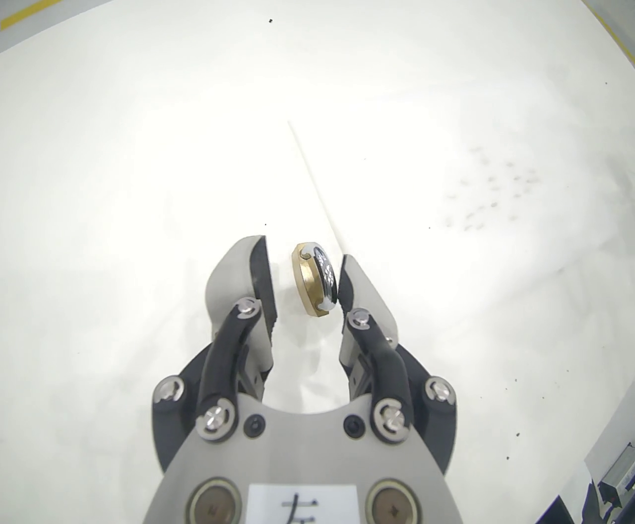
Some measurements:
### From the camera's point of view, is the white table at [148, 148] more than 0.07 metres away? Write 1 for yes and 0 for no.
1

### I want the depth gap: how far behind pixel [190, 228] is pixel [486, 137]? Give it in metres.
Pixel [486, 137] is farther by 0.051 metres.

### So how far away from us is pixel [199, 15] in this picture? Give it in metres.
Close to 0.187 metres.

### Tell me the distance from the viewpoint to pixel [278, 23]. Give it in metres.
The depth is 0.198 metres.

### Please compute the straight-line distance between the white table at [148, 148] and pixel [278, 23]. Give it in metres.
Just about 0.161 metres.

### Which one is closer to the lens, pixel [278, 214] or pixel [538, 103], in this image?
Pixel [278, 214], I think.

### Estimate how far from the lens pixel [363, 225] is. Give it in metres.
Depth: 0.180 metres.

